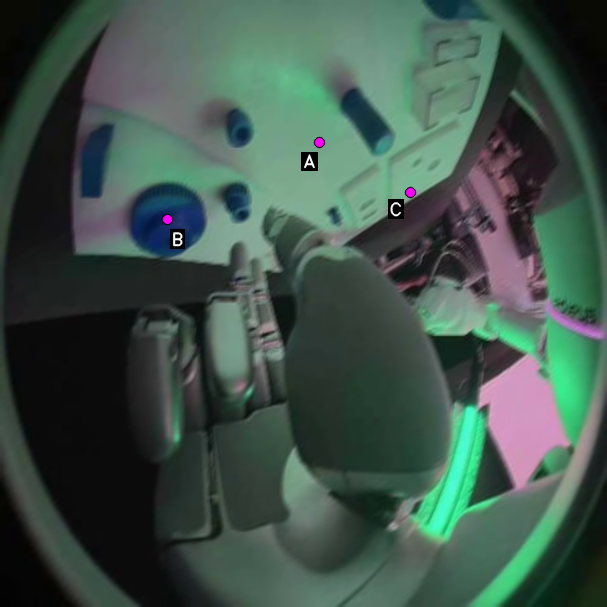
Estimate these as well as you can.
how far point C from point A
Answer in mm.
around 230 millimeters

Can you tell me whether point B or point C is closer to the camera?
point B

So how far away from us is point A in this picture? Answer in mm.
around 104 millimeters

